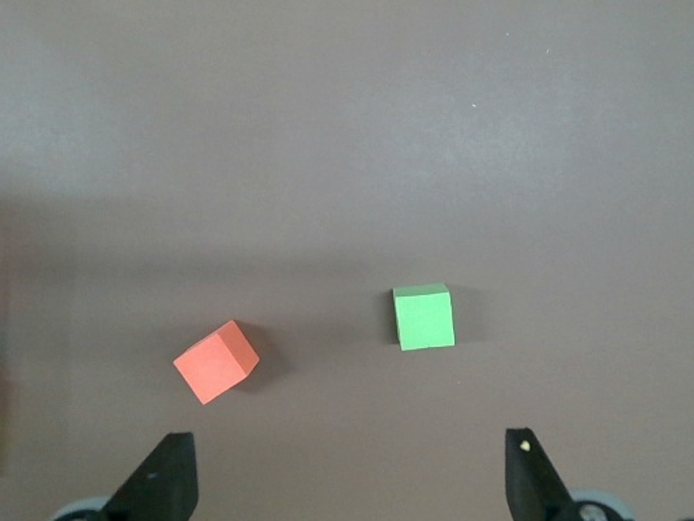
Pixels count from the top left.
> Give the straight-line distance between the green cube and the tool tip. Roughly is fine.
about 40 cm
